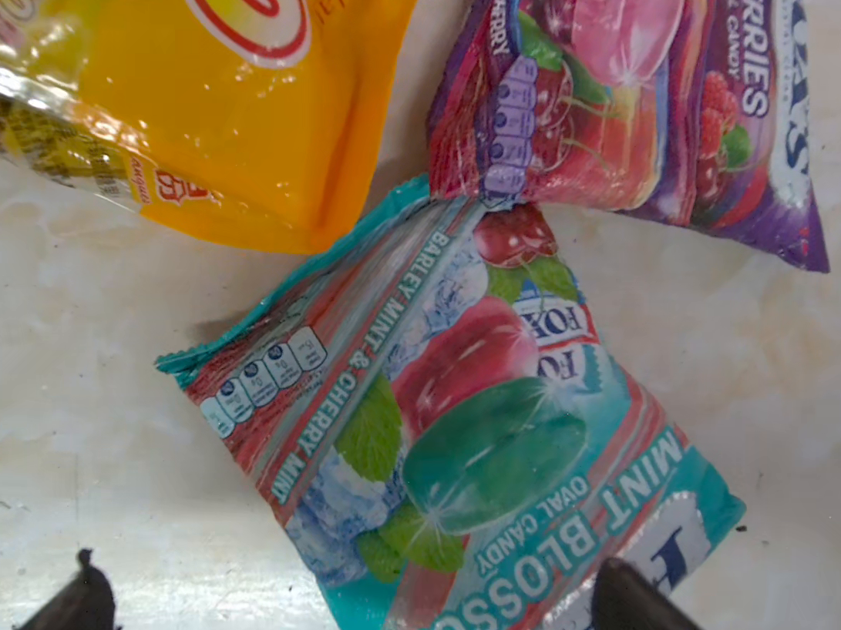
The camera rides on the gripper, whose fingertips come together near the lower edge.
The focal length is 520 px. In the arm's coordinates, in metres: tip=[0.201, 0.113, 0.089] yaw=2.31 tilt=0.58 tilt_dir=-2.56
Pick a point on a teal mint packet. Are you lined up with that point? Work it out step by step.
Teal mint packet: at (473, 481)
Where the gripper would land: (327, 509)
Gap right in the picture ≈ 0.039 m
Gap up in the picture ≈ 0.007 m
Picture right, in the arm's axes = (cos(yaw), sin(yaw)) = (cos(2.31), sin(2.31)) = (-0.674, 0.739)
Picture up, in the arm's axes = (-sin(yaw), cos(yaw)) = (-0.739, -0.674)
Move = gap right * picture right + gap up * picture up = 0.039 * (-0.674, 0.739) + 0.007 * (-0.739, -0.674) = (-0.031, 0.024) m
Target = tip + move = (0.201, 0.113) + (-0.031, 0.024) = (0.170, 0.137) m
Distance to move = sqrt((-0.031)^2 + 0.024^2) = 0.039 m
Lined up (within 0.02 m)? 0.039 >= 0.02, so no
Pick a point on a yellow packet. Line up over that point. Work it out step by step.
Yellow packet: at (112, 40)
Where the gripper would land: (327, 509)
Gap right in the picture ≈ -0.049 m
Gap up in the picture ≈ 0.101 m
Picture right, in the arm's axes = (cos(yaw), sin(yaw)) = (cos(2.31), sin(2.31)) = (-0.674, 0.739)
Picture up, in the arm's axes = (-sin(yaw), cos(yaw)) = (-0.739, -0.674)
Move = gap right * picture right + gap up * picture up = -0.049 * (-0.674, 0.739) + 0.101 * (-0.739, -0.674) = (-0.042, -0.104) m
Target = tip + move = (0.201, 0.113) + (-0.042, -0.104) = (0.159, 0.009) m
Distance to move = sqrt((-0.042)^2 + (-0.104)^2) = 0.112 m
Lined up to begin with (within 0.02 m)? 0.112 >= 0.02, so no
